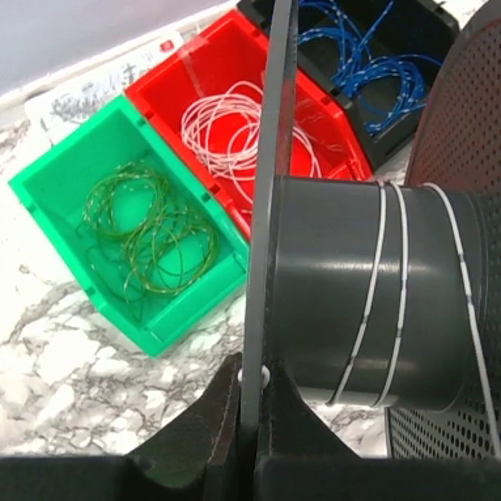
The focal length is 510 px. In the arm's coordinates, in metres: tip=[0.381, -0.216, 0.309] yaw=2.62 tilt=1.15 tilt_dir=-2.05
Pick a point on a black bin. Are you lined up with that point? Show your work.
Black bin: pixel (420, 26)
Where the gripper would land if lowered vertically: (303, 419)
Offset right in the picture ~ 0.108 m
Offset up in the picture ~ 0.322 m
Picture right, in the arm's axes = (cos(yaw), sin(yaw)) = (cos(2.62), sin(2.62)) = (-0.867, 0.498)
Picture up, in the arm's axes = (-sin(yaw), cos(yaw)) = (-0.498, -0.867)
Move = offset right * picture right + offset up * picture up = 0.108 * (-0.867, 0.498) + 0.322 * (-0.498, -0.867) = (-0.254, -0.225) m
Goal = tip + move = (0.381, -0.216) + (-0.254, -0.225) = (0.127, -0.441) m
Length of the move = sqrt((-0.254)**2 + (-0.225)**2) = 0.339 m
Lined up (within 0.02 m)? 0.339 >= 0.02, so no
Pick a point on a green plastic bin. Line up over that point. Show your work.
Green plastic bin: pixel (54, 187)
Where the gripper would land if lowered vertically: (303, 419)
Offset right in the picture ~ -0.210 m
Offset up in the picture ~ 0.192 m
Picture right, in the arm's axes = (cos(yaw), sin(yaw)) = (cos(2.62), sin(2.62)) = (-0.867, 0.498)
Picture up, in the arm's axes = (-sin(yaw), cos(yaw)) = (-0.498, -0.867)
Move = offset right * picture right + offset up * picture up = -0.210 * (-0.867, 0.498) + 0.192 * (-0.498, -0.867) = (0.086, -0.271) m
Goal = tip + move = (0.381, -0.216) + (0.086, -0.271) = (0.467, -0.487) m
Length of the move = sqrt(0.086**2 + (-0.271)**2) = 0.284 m
Lined up to begin with (within 0.02 m)? 0.284 >= 0.02, so no
